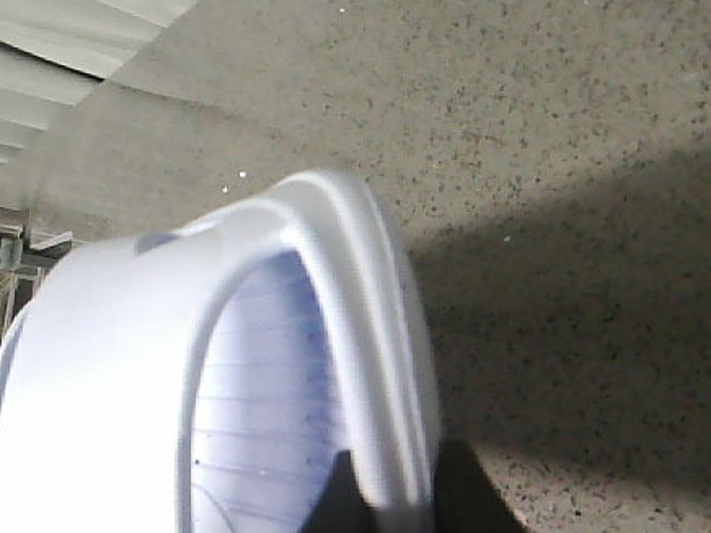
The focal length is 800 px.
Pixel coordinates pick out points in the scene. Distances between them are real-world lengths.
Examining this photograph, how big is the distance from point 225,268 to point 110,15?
74.8 cm

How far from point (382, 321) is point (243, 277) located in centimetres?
3.8

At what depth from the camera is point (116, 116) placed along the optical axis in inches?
35.14

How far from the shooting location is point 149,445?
13.4 cm

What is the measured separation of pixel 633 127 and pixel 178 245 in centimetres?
18.6

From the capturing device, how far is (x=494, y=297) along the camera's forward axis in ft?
1.051

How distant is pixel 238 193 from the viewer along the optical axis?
0.565 m

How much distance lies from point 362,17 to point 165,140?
318 millimetres

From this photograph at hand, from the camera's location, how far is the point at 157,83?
0.785 meters

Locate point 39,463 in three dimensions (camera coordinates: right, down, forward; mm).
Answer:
(-61, 38, 158)

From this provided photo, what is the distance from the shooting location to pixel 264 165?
21.16 inches

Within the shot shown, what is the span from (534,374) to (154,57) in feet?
2.081

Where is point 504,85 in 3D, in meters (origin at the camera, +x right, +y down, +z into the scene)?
(0.064, -0.078, 0.344)

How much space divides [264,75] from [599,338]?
0.368 metres

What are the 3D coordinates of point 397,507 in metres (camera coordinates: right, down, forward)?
(0.005, 0.028, 0.093)

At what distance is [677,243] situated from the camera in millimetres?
252

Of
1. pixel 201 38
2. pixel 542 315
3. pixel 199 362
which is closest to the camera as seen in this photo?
pixel 199 362

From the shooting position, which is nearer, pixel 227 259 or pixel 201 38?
pixel 227 259

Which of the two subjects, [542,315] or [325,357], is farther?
[542,315]

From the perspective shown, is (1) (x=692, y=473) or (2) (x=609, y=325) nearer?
(1) (x=692, y=473)

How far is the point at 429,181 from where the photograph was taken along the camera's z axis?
37.6 cm

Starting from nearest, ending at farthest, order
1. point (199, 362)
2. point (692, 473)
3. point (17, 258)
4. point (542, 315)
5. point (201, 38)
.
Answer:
1. point (199, 362)
2. point (692, 473)
3. point (542, 315)
4. point (201, 38)
5. point (17, 258)

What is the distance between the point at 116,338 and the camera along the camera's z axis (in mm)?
151
